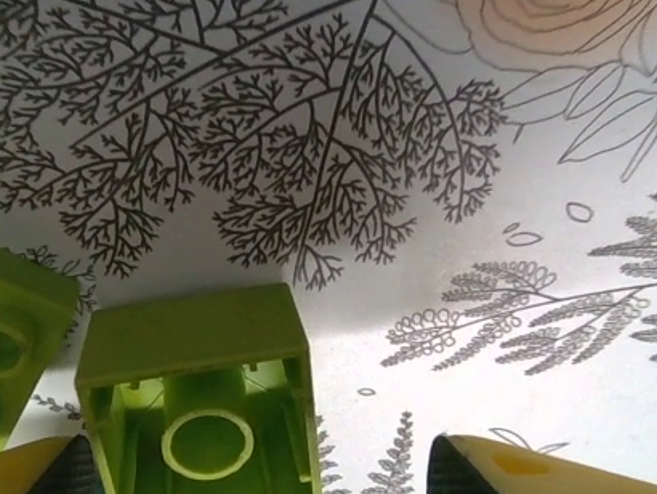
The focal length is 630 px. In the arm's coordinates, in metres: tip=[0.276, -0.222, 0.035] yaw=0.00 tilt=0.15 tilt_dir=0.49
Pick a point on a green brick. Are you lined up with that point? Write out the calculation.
Green brick: pixel (191, 384)
Going straight down, the gripper lands at: (259, 444)
Gap right in the picture ≈ -0.010 m
Gap up in the picture ≈ 0.013 m
Picture right, in the arm's axes = (cos(yaw), sin(yaw)) = (cos(0.00), sin(0.00)) = (1.000, 0.000)
Picture up, in the arm's axes = (-sin(yaw), cos(yaw)) = (0.000, 1.000)
Move = gap right × picture right + gap up × picture up = -0.010 × (1.000, 0.000) + 0.013 × (0.000, 1.000) = (-0.010, 0.013) m
Goal = tip + move = (0.276, -0.222) + (-0.010, 0.013) = (0.266, -0.209) m
Length of the move = √((-0.010)² + 0.013²) = 0.016 m
Lined up (within 0.02 m)? 0.016 < 0.02, so yes
